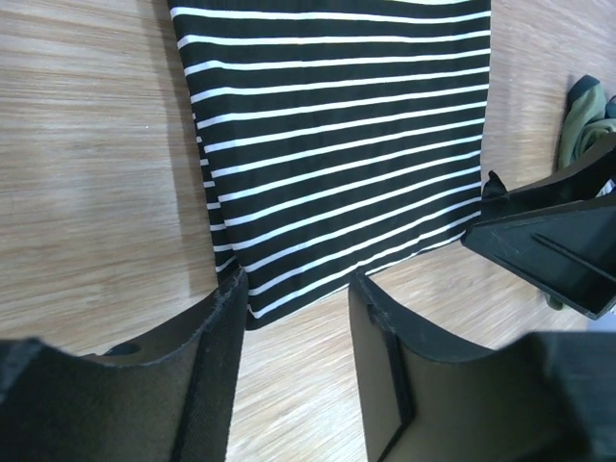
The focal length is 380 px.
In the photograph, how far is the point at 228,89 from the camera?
14.9cm

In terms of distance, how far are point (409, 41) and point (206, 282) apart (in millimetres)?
167

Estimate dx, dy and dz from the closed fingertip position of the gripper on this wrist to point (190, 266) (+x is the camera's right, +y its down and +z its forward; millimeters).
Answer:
(-48, -4, 15)

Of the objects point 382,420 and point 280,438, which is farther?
point 280,438

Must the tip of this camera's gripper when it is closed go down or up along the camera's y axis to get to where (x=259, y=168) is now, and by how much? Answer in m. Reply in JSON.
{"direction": "up", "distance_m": 0.045}

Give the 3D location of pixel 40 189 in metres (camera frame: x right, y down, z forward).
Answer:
(-0.091, -0.015, 0.127)

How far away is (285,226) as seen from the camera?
6.54 inches

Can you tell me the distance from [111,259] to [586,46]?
541mm

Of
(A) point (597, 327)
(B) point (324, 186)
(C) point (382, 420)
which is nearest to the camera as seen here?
(C) point (382, 420)

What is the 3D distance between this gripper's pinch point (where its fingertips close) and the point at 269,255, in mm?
20

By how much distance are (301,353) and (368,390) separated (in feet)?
0.359

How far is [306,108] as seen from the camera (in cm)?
17.1

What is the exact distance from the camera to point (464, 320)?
333mm

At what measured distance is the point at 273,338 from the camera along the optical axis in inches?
7.85

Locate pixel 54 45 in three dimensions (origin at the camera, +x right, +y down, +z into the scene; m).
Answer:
(-0.084, -0.062, 0.124)

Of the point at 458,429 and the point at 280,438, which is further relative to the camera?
the point at 280,438

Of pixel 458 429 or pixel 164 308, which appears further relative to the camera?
pixel 164 308

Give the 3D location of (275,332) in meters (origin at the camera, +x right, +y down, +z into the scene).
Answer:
(-0.018, 0.053, 0.200)

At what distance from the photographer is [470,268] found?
0.327m

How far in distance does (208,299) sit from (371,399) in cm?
5.5

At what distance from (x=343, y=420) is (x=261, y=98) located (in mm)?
202

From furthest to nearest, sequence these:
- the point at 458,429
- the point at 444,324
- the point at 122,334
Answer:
1. the point at 444,324
2. the point at 122,334
3. the point at 458,429

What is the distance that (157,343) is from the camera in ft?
0.256

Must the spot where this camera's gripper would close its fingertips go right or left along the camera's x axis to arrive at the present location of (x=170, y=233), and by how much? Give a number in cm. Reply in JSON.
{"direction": "left", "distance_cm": 5.4}

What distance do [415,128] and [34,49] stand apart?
175 mm

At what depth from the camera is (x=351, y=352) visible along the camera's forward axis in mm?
241

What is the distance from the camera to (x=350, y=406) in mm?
248
